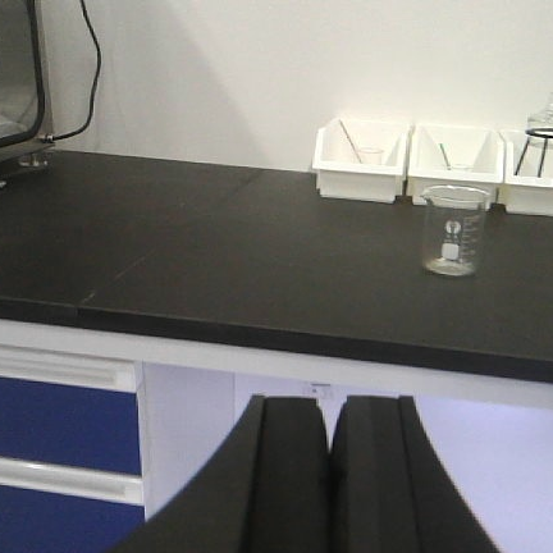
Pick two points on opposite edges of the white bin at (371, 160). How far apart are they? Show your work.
Physical size: about 15.4 cm
Edges: (314, 156), (405, 163)
Size in the image = sqrt((405 - 314)^2 + (163 - 156)^2) = 91 px
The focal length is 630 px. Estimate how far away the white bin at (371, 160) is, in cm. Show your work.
Depth = focal length * physical size / size in the image = 630 * 15.4 / 91 = 106.6 cm
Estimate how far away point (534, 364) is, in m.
0.581
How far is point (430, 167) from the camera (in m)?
1.226
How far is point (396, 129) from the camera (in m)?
1.244
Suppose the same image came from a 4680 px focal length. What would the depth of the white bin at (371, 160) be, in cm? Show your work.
Depth = focal length * physical size / size in the image = 4680 * 15.4 / 91 = 792.0 cm
